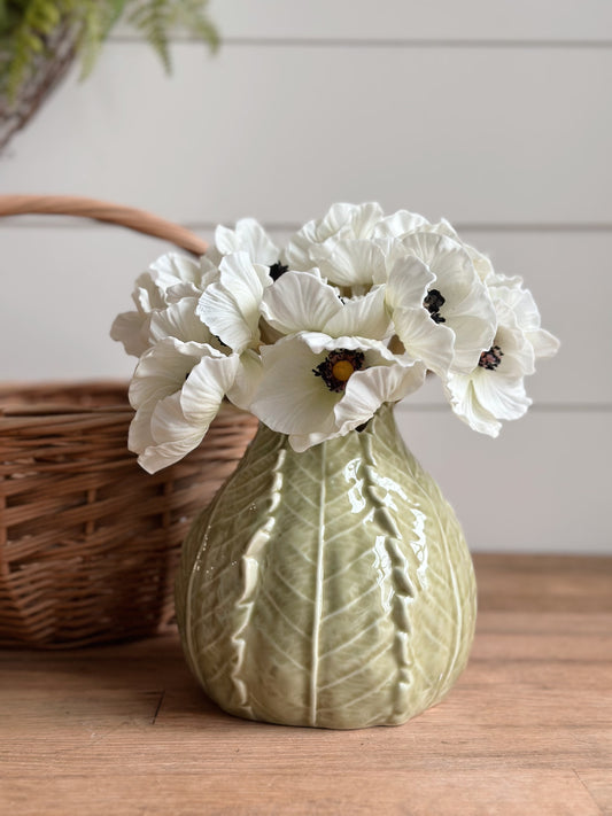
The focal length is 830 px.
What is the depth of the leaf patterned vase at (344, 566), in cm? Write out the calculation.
Opposite edges: (387, 405), (387, 726)
Physical size ≈ 20.3 cm
Size in the image = 726 − 405 = 321 px
Distance from the camera = focal length × physical size ÷ size in the image = 830 × 20.3 ÷ 321 = 52.5 cm
